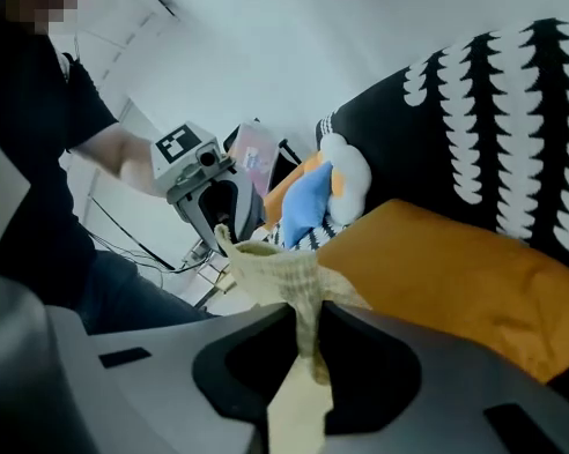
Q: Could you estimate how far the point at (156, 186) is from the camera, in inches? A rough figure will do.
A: 8
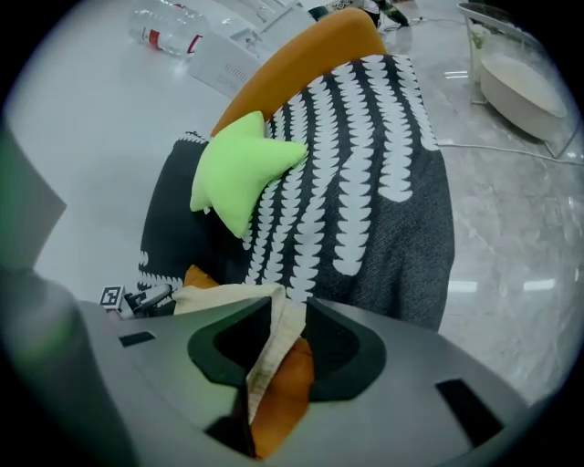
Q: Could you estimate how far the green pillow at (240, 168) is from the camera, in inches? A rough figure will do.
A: 10
